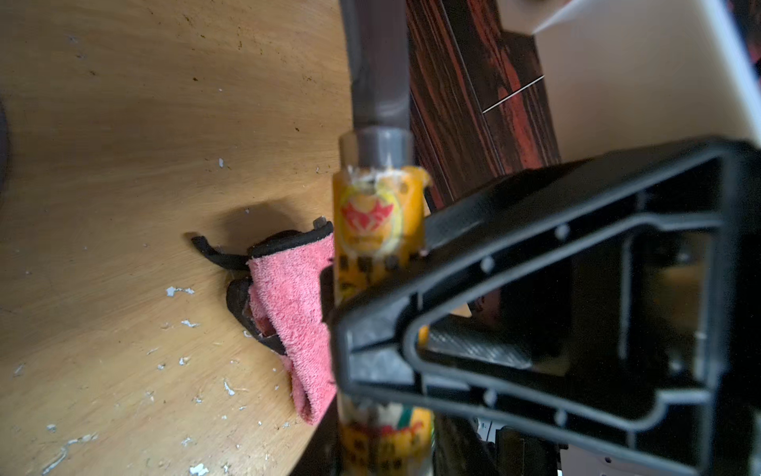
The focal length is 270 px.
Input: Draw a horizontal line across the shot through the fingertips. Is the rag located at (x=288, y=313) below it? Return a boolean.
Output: False.
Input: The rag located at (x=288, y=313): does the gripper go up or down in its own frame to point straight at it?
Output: Down.
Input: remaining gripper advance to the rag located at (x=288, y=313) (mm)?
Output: 93 mm.
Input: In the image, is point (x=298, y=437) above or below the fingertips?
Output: Below.
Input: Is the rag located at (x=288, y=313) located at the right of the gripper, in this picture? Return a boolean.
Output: False
